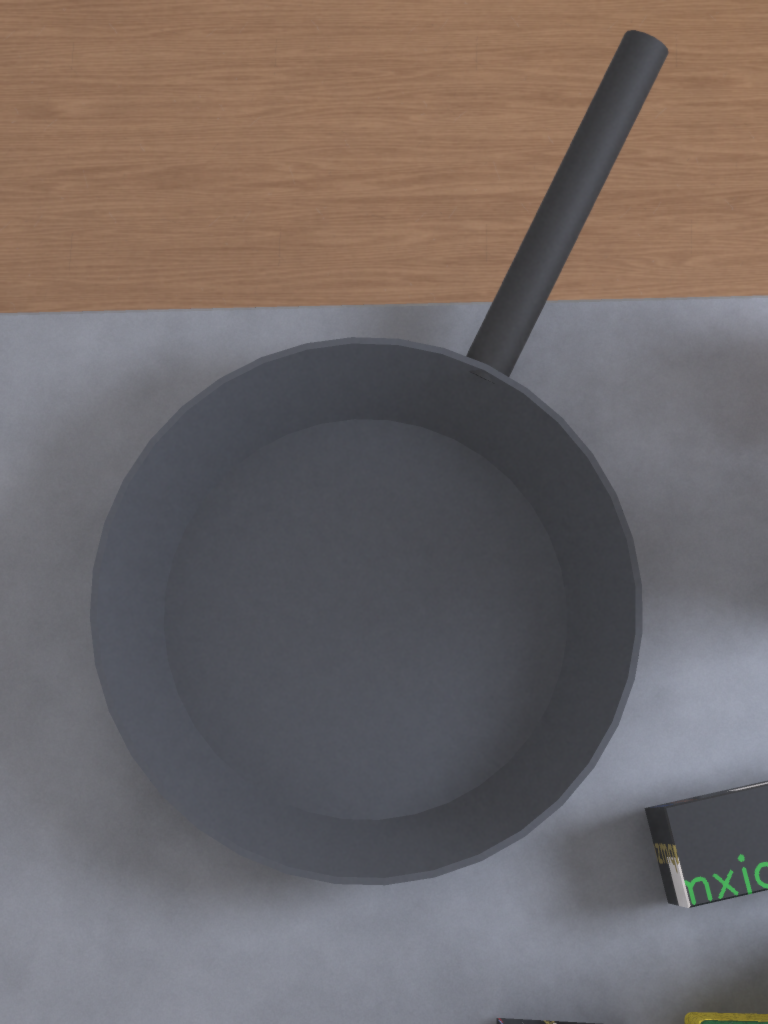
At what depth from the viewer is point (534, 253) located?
0.678 meters

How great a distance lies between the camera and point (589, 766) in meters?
0.642

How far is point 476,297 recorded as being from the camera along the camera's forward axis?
1.731 m

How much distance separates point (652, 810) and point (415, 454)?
19.5 centimetres

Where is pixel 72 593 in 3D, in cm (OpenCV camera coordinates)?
(-14.4, 3.8, 69.6)

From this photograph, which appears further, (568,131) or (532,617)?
(568,131)

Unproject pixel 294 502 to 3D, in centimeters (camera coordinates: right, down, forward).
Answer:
(-4.2, -0.4, 70.4)

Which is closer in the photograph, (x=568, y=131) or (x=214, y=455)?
(x=214, y=455)

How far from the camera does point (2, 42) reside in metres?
1.780

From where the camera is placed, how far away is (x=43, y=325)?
2.369 ft

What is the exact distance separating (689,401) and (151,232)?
1.127 metres

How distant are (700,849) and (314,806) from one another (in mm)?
170

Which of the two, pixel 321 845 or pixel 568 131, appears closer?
pixel 321 845

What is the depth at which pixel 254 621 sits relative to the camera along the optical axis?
692 mm

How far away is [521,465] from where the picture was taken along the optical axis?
27.54 inches

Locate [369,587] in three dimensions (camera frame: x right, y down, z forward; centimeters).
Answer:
(-0.7, 3.5, 69.6)

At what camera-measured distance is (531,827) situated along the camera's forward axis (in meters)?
0.636

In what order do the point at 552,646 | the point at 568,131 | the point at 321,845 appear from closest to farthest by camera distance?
the point at 321,845 < the point at 552,646 < the point at 568,131

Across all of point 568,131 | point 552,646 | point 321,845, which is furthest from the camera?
point 568,131

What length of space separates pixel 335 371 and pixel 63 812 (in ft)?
0.766

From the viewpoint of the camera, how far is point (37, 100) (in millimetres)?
1766

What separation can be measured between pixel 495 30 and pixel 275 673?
4.272ft

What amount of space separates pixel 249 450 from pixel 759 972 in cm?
33.0
